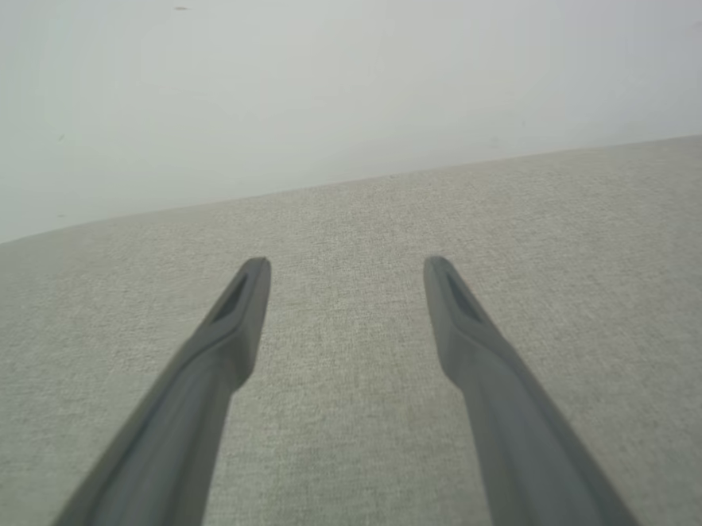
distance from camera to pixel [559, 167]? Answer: 0.332 m
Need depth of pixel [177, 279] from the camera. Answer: 0.264 m
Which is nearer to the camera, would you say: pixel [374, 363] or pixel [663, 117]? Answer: pixel [374, 363]
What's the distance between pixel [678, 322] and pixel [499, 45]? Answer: 0.417 m
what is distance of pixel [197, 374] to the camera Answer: 0.074 m
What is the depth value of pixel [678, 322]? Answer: 0.173 m
